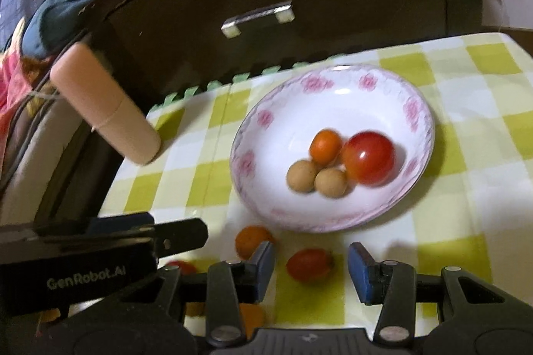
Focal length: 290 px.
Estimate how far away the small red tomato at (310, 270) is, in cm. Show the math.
Real size ≈ 2.6 cm
Endpoints: (307, 248), (313, 283)
Size in pixels = √((313 - 307)² + (283 - 248)²) = 36 px
Depth = focal length · real size / size in pixels = 290 · 2.6 / 36 = 20.9 cm
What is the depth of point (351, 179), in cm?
22.3
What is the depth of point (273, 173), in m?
0.267
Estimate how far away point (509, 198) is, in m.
0.193
